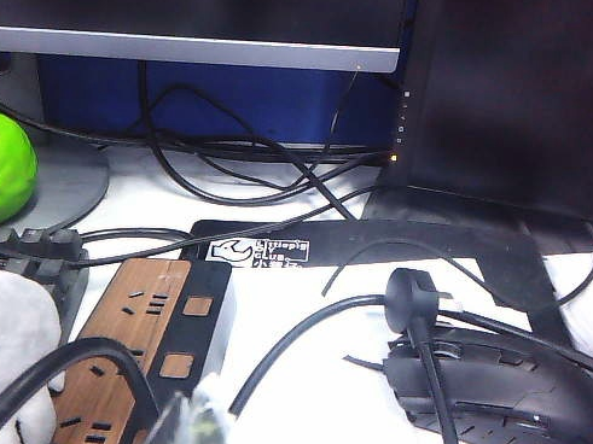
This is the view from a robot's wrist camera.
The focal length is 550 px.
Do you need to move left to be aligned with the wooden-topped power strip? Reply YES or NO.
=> YES.
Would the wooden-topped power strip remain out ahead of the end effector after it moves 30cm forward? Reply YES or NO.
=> NO.
